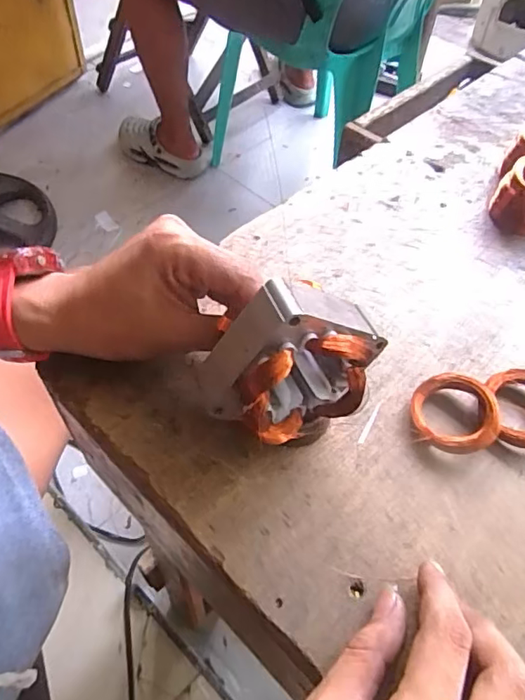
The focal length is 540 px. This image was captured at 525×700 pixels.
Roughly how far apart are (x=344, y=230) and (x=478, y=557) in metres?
0.26

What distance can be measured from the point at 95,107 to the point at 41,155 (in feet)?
1.03

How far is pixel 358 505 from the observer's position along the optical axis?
0.963 ft

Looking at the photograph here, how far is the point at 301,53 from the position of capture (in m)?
1.13

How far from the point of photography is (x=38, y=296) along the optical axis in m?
0.31

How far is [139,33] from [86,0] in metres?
1.08

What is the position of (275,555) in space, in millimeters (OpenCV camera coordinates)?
(7, 106, 276)

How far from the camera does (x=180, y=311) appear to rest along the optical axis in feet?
0.97

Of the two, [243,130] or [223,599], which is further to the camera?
[243,130]

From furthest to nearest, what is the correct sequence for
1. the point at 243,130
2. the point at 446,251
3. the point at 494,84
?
the point at 243,130, the point at 494,84, the point at 446,251

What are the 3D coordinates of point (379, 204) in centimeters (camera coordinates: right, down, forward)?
(9.8, -12.1, 44.5)

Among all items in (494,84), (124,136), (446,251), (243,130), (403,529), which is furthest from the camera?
(243,130)

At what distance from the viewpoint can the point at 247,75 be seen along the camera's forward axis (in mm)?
1914

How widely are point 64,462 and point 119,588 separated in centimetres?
33.7

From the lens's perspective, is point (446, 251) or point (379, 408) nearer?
point (379, 408)

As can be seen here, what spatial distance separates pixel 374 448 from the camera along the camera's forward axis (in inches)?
12.37

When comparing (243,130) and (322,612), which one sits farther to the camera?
(243,130)

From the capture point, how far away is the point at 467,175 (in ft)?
1.56

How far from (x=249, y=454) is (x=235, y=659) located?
659 millimetres

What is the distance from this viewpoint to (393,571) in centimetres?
27.4

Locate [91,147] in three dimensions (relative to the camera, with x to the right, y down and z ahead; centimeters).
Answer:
(-50.8, -60.3, 160.3)

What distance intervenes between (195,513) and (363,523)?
9.0 centimetres

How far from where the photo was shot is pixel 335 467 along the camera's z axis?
0.30 metres
